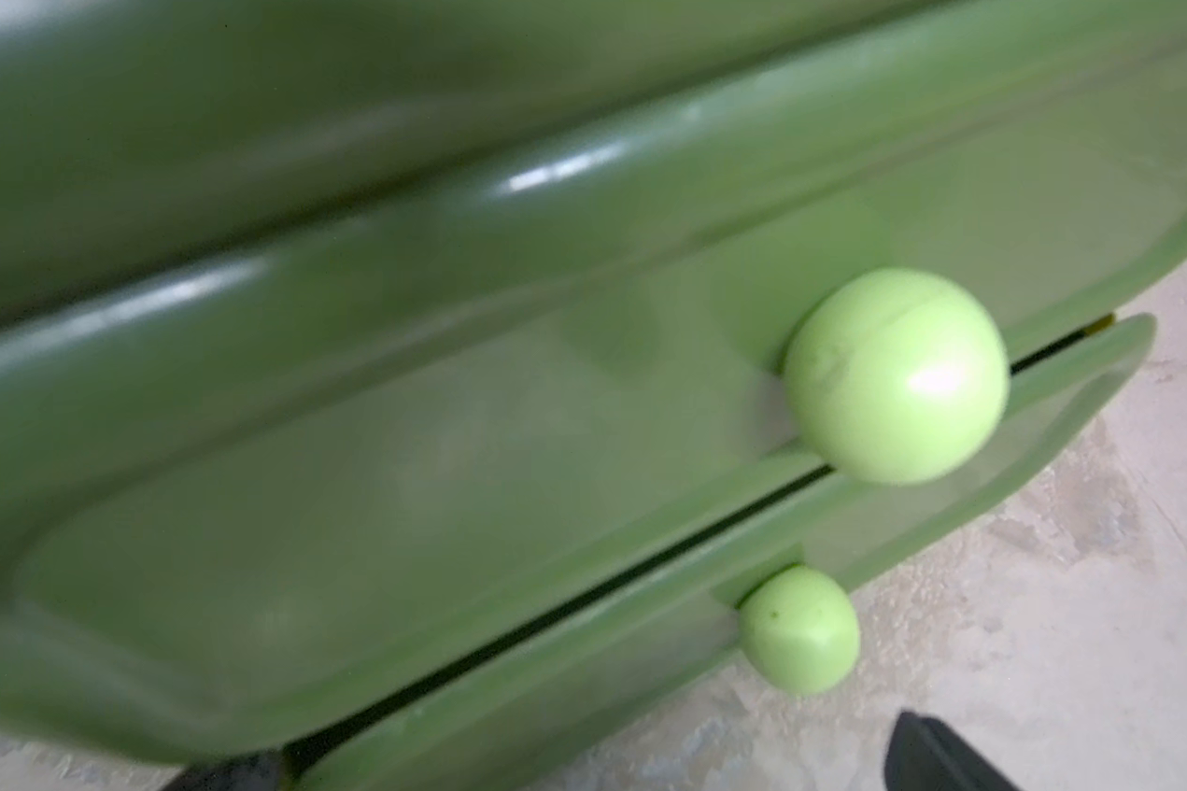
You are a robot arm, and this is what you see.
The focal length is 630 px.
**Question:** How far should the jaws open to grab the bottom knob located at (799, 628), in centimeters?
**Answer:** It measures about 2.3 centimeters.

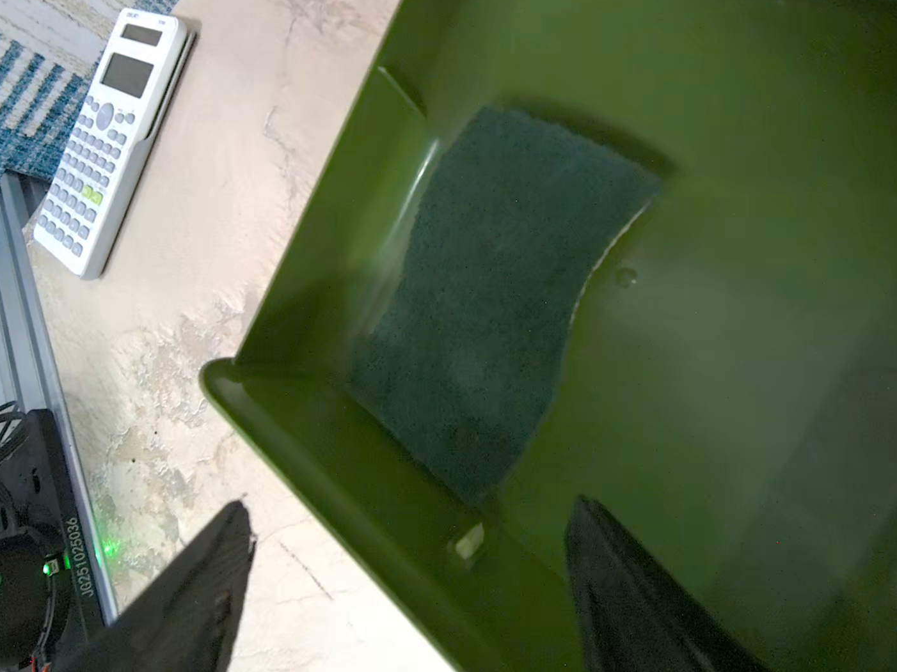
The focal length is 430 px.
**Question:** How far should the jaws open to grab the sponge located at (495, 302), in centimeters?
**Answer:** It measures about 6.8 centimeters.

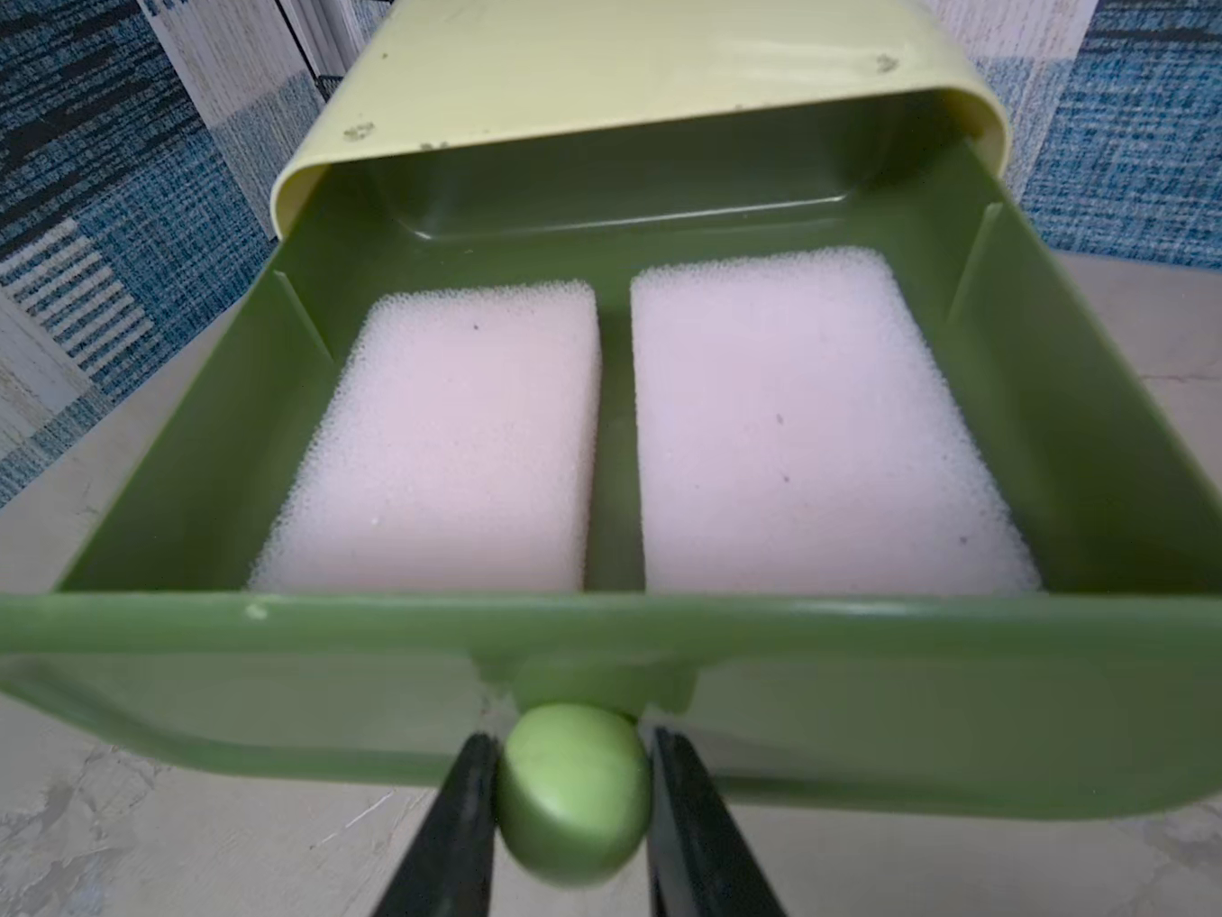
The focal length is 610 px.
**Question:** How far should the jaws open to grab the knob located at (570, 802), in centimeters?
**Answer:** It measures about 2.1 centimeters.

